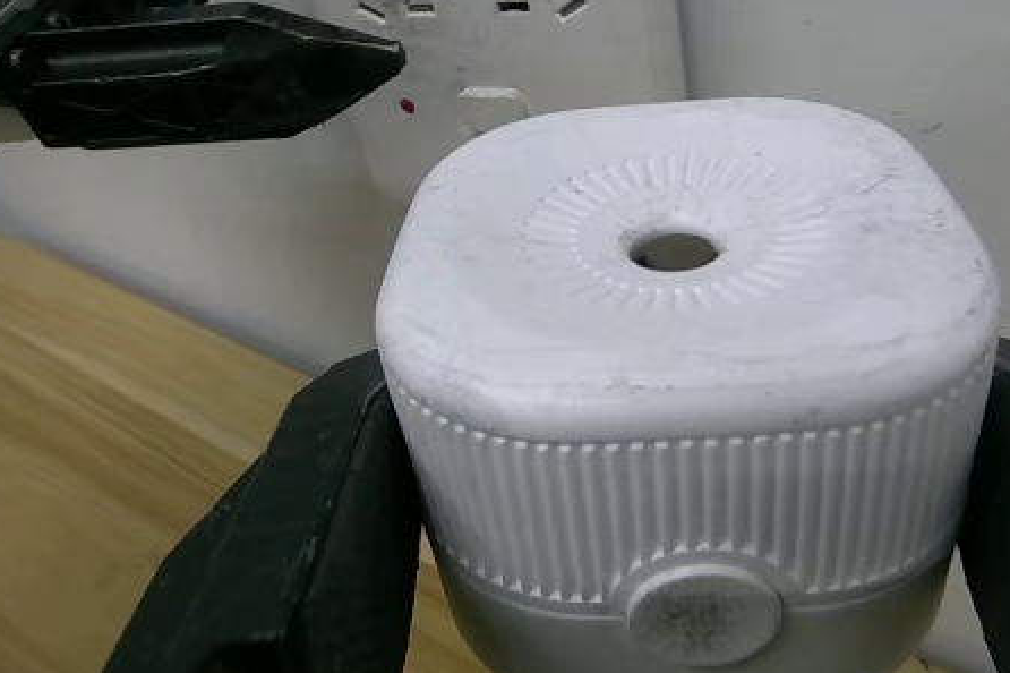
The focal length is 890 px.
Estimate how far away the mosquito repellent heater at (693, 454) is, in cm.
7.7
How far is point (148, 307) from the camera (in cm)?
49.9
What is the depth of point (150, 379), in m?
0.450
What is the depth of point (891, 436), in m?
0.068
